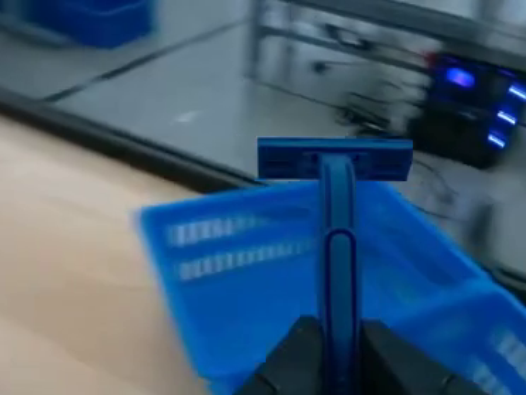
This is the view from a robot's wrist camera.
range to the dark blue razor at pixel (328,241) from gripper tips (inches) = 0.9
